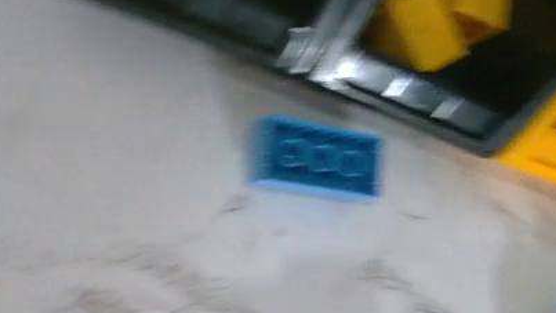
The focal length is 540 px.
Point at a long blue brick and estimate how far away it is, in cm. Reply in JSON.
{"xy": [316, 157], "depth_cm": 26.4}
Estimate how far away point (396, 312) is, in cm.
29.1
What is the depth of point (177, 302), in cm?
25.0
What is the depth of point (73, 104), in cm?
24.3
